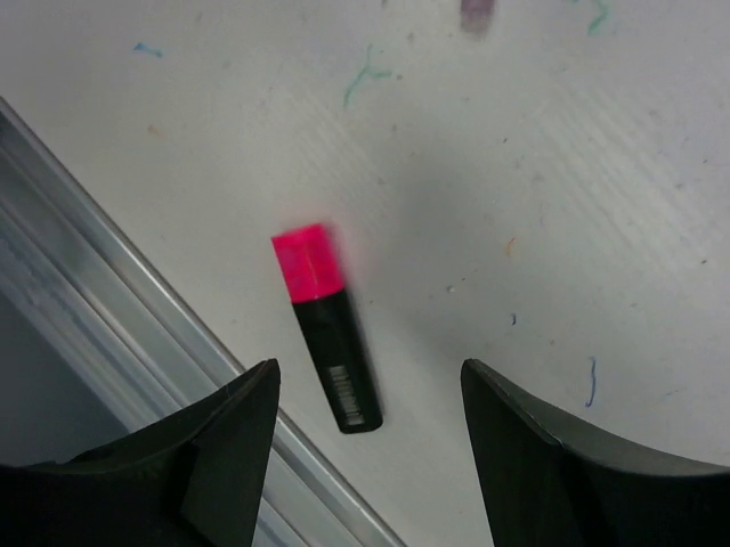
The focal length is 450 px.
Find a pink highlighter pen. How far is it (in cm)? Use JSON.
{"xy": [308, 261], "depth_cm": 20.2}
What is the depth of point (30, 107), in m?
0.239
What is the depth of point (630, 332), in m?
0.190
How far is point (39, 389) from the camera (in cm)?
28.9
